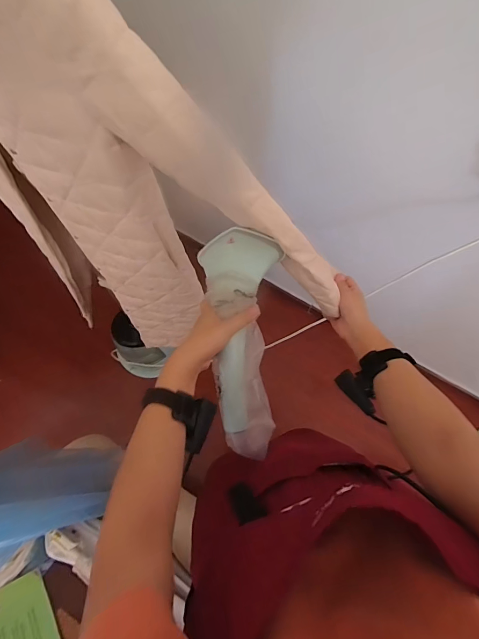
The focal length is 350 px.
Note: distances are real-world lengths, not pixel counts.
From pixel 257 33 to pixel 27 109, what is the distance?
509 mm

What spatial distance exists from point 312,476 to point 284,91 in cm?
73.5

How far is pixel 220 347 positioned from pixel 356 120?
55.8 centimetres

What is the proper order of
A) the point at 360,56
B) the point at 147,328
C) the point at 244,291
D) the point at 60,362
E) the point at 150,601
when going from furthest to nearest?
the point at 60,362
the point at 147,328
the point at 360,56
the point at 244,291
the point at 150,601

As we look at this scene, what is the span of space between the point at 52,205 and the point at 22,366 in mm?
965

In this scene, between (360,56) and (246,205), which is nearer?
(246,205)

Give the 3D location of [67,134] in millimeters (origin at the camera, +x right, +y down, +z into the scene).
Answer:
(-212, -228, 436)

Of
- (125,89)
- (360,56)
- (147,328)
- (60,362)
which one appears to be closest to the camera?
(125,89)

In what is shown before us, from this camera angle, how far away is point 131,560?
301 millimetres

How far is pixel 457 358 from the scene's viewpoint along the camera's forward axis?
1495 mm

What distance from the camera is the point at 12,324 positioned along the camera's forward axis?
1361mm

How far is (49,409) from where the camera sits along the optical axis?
4.308 ft

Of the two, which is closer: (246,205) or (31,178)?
(246,205)

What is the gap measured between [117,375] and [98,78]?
1.143 meters

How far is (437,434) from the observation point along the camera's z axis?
0.392m

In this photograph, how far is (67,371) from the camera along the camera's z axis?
1346 millimetres

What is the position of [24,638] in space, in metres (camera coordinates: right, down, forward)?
(-0.449, 0.665, 0.739)

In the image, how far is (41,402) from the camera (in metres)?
1.317

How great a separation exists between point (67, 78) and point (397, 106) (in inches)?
22.71

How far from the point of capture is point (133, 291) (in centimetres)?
83.2

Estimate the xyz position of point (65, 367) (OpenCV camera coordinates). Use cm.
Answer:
(-66.0, 18.3, 134.6)

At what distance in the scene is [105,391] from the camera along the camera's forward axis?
1.327 m

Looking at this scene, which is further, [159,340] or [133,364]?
[133,364]
